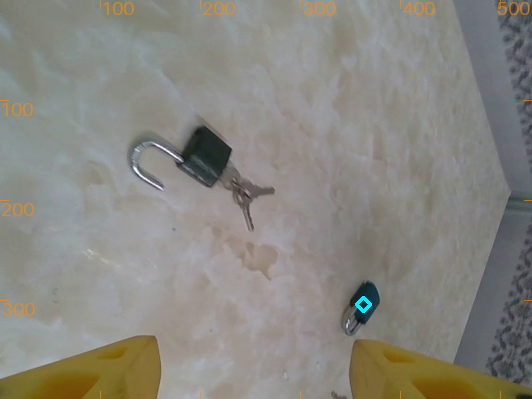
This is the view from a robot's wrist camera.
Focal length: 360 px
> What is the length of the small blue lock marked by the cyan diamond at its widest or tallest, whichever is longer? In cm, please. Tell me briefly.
close to 6.3 cm
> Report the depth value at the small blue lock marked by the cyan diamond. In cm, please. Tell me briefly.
40.4 cm or so.
